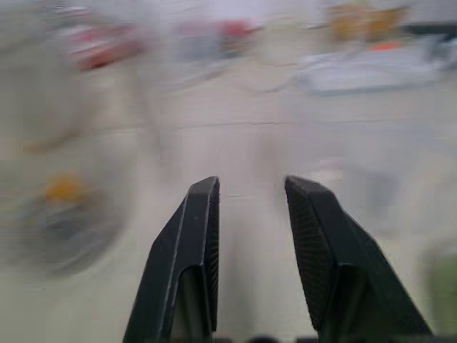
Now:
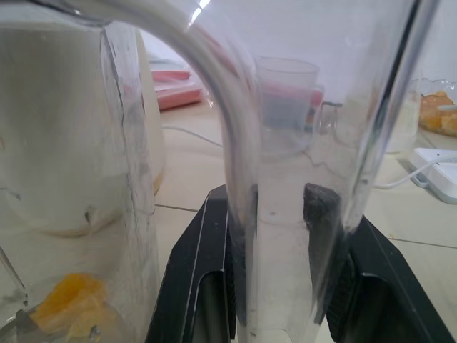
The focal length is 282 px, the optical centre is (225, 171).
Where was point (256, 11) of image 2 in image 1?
out of view
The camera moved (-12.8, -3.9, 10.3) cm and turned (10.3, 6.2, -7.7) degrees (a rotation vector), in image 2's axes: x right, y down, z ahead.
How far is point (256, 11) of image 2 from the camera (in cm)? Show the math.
In image 1: out of view, so can't triangulate
Estimated depth ≈ 16.6 cm
